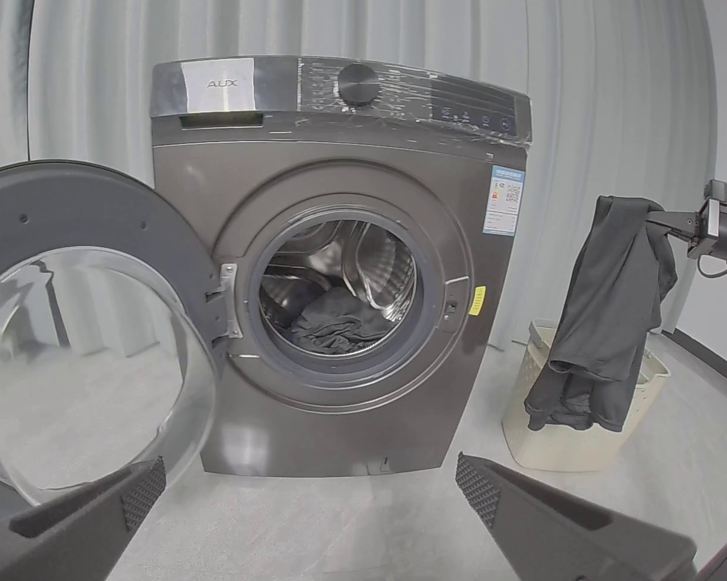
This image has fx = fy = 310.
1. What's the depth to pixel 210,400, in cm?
Approximately 32.6 centimetres
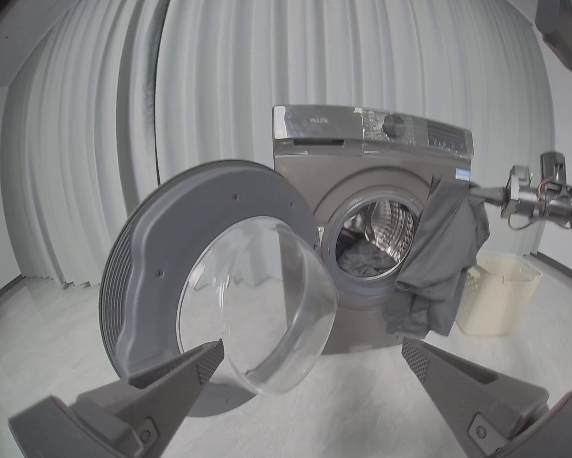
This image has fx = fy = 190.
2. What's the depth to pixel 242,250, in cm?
Approximately 25.4 centimetres
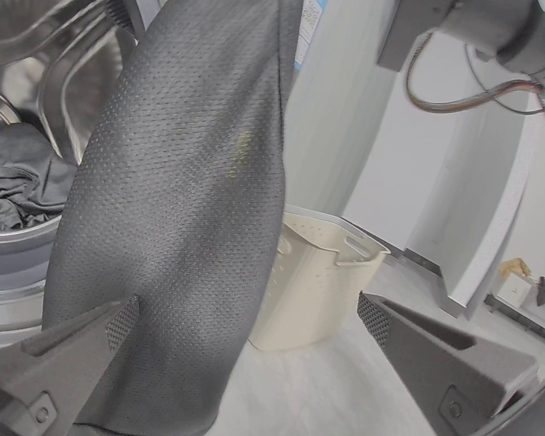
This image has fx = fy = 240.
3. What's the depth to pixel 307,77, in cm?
Approximately 105.0 centimetres
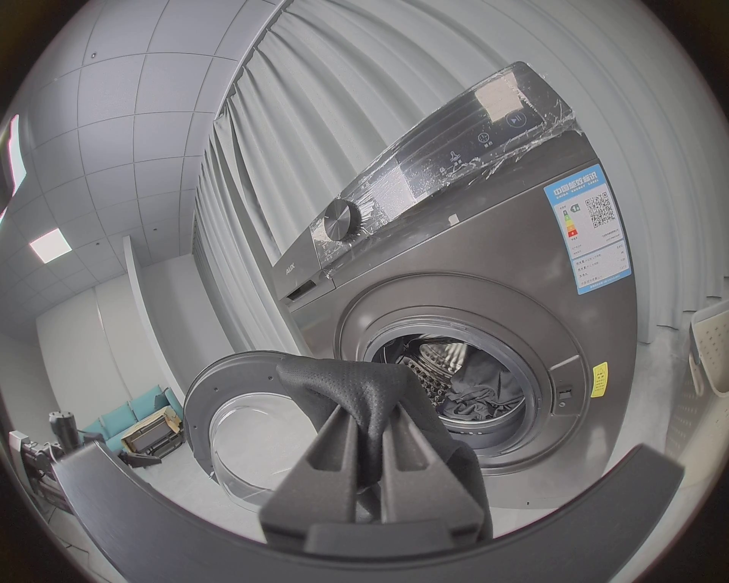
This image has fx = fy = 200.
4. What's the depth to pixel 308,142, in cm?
Approximately 88.2 centimetres
